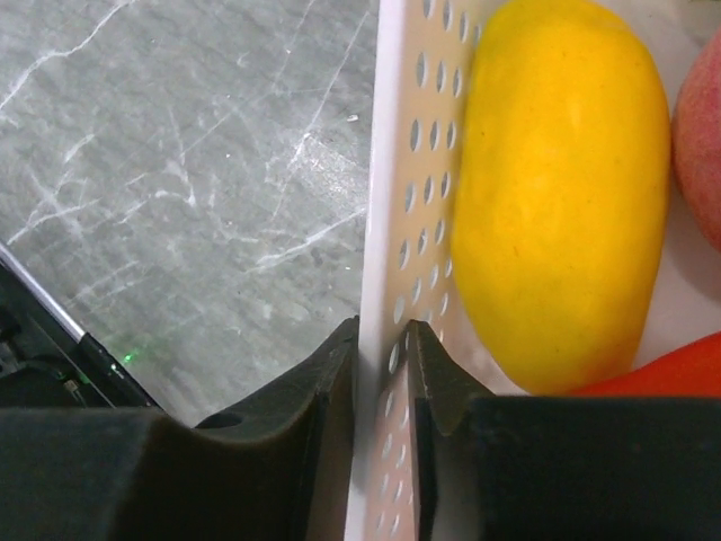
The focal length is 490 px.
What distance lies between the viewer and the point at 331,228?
0.214m

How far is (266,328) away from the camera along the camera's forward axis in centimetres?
24.4

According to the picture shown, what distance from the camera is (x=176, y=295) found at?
0.263m

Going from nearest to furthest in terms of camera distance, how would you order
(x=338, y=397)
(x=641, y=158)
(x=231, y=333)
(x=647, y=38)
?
(x=338, y=397)
(x=641, y=158)
(x=647, y=38)
(x=231, y=333)

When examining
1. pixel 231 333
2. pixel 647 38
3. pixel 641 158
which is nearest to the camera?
pixel 641 158

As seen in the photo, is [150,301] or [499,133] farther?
[150,301]

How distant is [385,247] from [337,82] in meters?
0.108

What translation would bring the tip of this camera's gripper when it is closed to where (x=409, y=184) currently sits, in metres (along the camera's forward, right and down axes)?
(-0.030, 0.004, -0.039)

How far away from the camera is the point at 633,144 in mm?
113

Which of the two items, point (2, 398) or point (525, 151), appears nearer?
point (525, 151)

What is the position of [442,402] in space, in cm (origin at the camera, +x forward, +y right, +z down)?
(8.1, 1.4, 2.2)

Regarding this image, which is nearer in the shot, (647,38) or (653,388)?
(653,388)

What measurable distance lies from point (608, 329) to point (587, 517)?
109 mm

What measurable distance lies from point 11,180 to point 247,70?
172 mm

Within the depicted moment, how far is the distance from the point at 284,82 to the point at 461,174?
0.099 m

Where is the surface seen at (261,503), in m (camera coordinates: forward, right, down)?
(0.054, -0.011, 0.025)

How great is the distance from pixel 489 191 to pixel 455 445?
0.100m

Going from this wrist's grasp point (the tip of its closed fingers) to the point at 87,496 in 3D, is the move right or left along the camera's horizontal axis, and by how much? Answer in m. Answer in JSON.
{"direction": "left", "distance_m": 0.025}

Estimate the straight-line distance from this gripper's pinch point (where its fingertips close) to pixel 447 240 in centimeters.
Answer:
3.4

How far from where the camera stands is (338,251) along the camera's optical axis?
0.706 feet

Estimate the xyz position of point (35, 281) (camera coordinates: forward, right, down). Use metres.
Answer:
(0.306, -0.192, 0.006)

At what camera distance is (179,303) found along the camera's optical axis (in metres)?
0.263

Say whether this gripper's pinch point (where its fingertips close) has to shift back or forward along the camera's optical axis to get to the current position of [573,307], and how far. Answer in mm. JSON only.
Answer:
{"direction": "back", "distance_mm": 27}

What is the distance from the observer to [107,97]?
246 millimetres

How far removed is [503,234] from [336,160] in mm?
97

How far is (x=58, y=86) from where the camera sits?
258 millimetres

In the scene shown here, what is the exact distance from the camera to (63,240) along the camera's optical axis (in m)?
0.287
